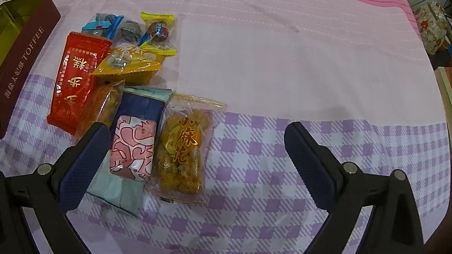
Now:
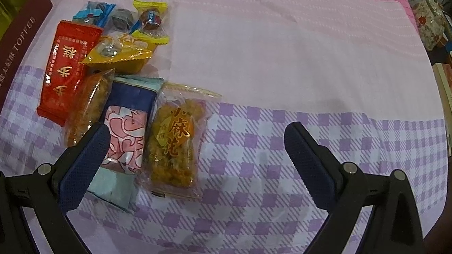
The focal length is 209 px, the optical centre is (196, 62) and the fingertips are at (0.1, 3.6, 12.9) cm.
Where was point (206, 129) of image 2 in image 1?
[212, 137]
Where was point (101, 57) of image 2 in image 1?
[111, 69]
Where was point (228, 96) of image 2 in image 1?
[234, 106]
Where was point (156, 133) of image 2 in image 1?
[165, 141]
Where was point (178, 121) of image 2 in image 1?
[186, 130]
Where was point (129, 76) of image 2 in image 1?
[138, 87]
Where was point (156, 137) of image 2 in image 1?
[165, 145]
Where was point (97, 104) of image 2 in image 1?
[107, 114]
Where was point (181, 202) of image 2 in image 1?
[189, 208]
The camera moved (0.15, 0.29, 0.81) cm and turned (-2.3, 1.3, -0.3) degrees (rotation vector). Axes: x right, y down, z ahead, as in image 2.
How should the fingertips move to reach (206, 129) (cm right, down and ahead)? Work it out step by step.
In image 1: (212, 137)
Lens distortion: small
Without the rotation = (212, 137) rotated by (2.3, -1.3, 0.3) degrees = (207, 128)
Shift in x = 207 - 206 = 1 px, too small to triangulate
Depth ~ 17.3 cm
Right of the camera ~ 0.8 cm
Down from the camera ~ 5.7 cm
From the fingertips = (right, down, depth) - fingertips = (0.8, 5.7, 17.3) - (0.1, 3.6, 12.9) = (0.7, 2.1, 4.4) cm
Between the fingers? no
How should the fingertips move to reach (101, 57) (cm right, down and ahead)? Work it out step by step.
In image 1: (111, 69)
Lens distortion: small
Without the rotation = (111, 69) rotated by (2.3, -1.3, 0.3) degrees = (105, 60)
Shift in x = 105 - 101 = 4 px, too small to triangulate
Depth ~ 17.4 cm
Right of the camera ~ -8.5 cm
Down from the camera ~ -0.5 cm
From the fingertips = (right, down, depth) - fingertips = (-8.5, -0.5, 17.4) - (0.1, 3.6, 12.9) = (-8.6, -4.1, 4.5) cm
Between the fingers? no
